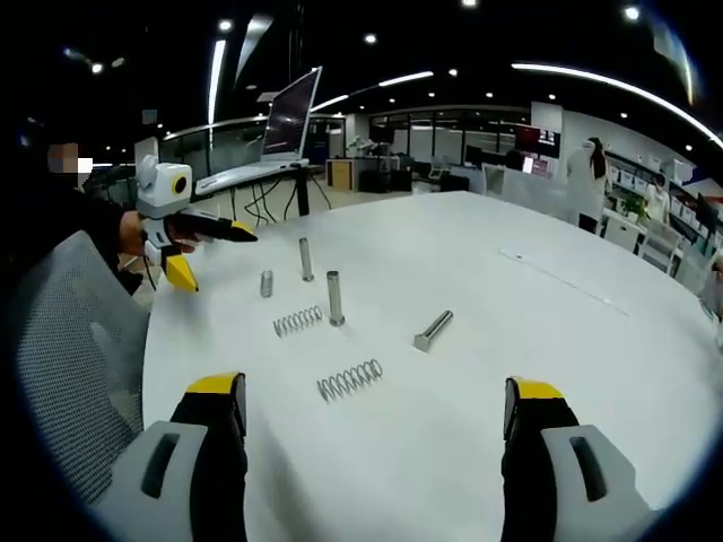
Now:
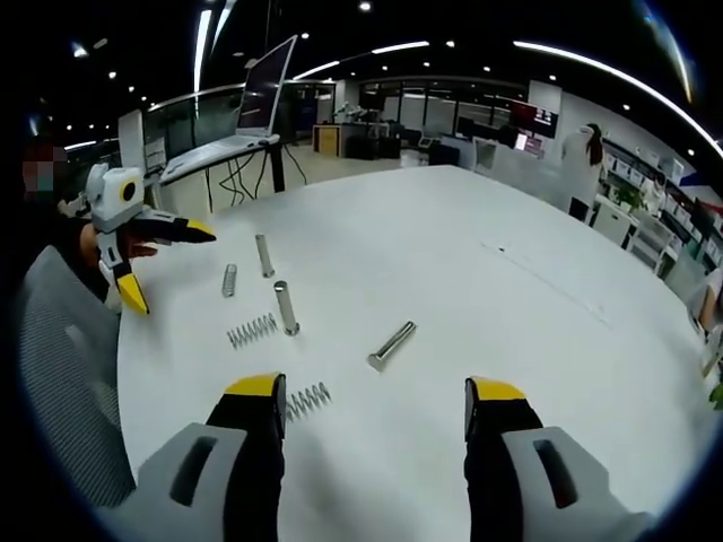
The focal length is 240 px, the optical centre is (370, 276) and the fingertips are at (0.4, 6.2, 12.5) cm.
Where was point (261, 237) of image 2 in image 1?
[304, 241]
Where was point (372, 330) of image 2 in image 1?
[413, 319]
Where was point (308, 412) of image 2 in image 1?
[360, 388]
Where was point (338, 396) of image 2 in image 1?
[387, 374]
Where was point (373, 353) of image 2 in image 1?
[419, 334]
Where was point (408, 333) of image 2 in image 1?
[446, 319]
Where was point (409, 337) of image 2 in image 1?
[447, 323]
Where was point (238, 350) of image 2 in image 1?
[283, 338]
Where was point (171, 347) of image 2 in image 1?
[208, 338]
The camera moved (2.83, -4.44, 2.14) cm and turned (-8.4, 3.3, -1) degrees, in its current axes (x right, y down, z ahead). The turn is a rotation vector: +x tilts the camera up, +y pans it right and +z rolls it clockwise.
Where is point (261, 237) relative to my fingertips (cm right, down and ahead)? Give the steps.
In image 1: (304, 241)
Lens distortion: small
Corrected for the turn = (304, 241) rotated by (8.4, -3.3, 1) degrees = (287, 202)
Shift in y = 202 - 237 = -35 px
Pixels from centre = 202 - 276 = -74 px
Depth = (focal length * move down - pixels from centre * move ahead) / shift = (240 * (-4.44) - (-74) * 2.14) / (-35) = (-1065.6 - (-158.36)) / (-35) = -907.24 / (-35) = 25.9 cm
Right of the camera ≈ -12.9 cm
Down from the camera ≈ -4.6 cm
Offset = (right, down, depth) - fingertips = (-12.9, -4.6, 25.9) - (0.4, 6.2, 12.5) = (-13.3, -10.8, 13.4) cm
Between the fingers? no
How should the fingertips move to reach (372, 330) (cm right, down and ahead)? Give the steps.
In image 1: (413, 319)
Lens distortion: small
Corrected for the turn = (413, 319) rotated by (8.4, -3.3, 1) degrees = (398, 284)
Shift in y = 284 - 330 = -46 px
Pixels from centre = 284 - 276 = 8 px
Depth = (focal length * move down - pixels from centre * move ahead) / shift = (240 * (-4.44) - 8 * 2.14) / (-46) = (-1065.6 - 17.12) / (-46) = -1082.72 / (-46) = 23.5 cm
Right of the camera ≈ 0.1 cm
Down from the camera ≈ 5.5 cm
Offset = (right, down, depth) - fingertips = (0.1, 5.5, 23.5) - (0.4, 6.2, 12.5) = (-0.3, -0.7, 11.0) cm
Between the fingers? no
